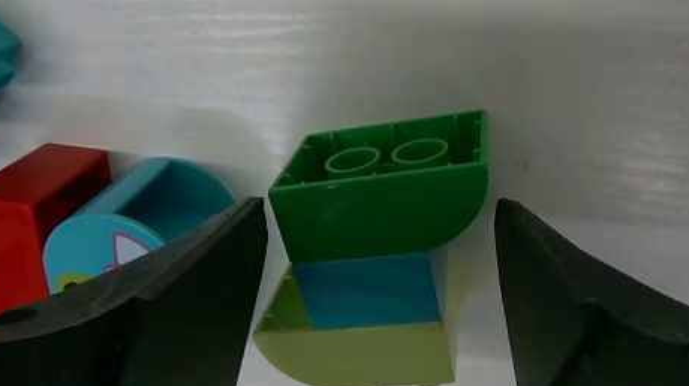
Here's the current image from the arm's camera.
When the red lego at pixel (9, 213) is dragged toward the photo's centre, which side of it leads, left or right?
Right.
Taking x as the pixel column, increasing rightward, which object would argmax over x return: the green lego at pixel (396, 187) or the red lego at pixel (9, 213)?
The green lego.
